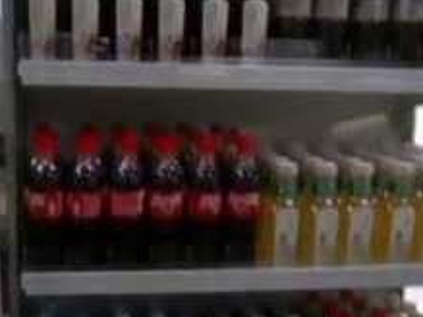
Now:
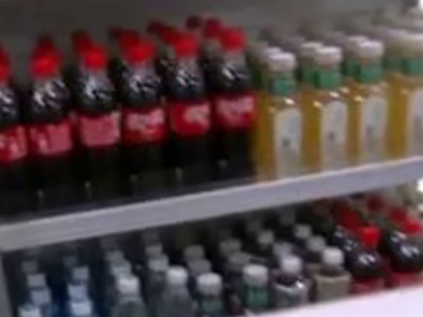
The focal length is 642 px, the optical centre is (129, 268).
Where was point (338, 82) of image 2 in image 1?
[334, 192]
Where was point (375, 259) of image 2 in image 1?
out of view
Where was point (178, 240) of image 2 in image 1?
[180, 311]
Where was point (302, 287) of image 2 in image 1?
out of view
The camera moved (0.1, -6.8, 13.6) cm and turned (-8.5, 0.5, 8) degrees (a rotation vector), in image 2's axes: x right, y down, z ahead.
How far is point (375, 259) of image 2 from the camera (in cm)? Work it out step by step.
Match in image 1: out of view, so can't triangulate
Depth ~ 106.9 cm
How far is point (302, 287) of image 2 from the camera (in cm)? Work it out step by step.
Match in image 1: out of view, so can't triangulate
Depth ~ 106.3 cm
